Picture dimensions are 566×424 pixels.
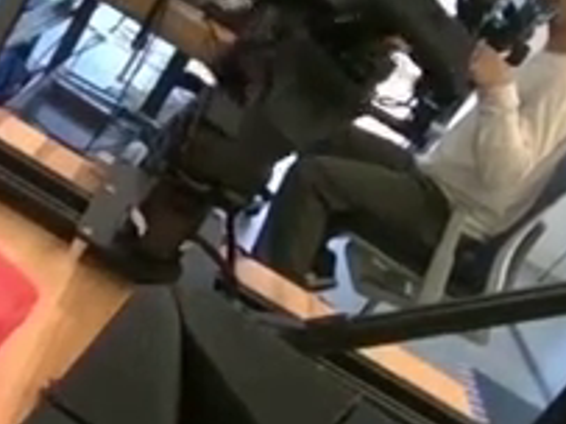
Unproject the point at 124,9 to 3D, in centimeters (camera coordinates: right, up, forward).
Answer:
(-33.7, 42.9, 187.8)

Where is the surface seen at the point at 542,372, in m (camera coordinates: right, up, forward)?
(0.974, -0.619, 3.806)

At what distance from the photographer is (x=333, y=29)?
0.50m

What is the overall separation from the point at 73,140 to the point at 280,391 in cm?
276.9

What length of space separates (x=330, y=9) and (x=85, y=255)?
0.34 metres

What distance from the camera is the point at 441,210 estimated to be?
248.4cm

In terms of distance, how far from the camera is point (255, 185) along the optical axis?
72.2 cm

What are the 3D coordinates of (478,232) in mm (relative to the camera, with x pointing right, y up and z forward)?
(488, -51, 2500)

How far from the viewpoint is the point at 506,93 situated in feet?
7.69

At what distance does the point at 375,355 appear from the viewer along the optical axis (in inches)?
34.08

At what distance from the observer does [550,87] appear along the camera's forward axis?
2358mm

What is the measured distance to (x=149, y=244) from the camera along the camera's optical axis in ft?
2.41

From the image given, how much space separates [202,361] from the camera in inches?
3.42

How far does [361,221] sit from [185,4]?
85.5 cm

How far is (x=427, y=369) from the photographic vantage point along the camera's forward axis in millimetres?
936

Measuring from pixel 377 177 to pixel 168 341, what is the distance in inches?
94.51
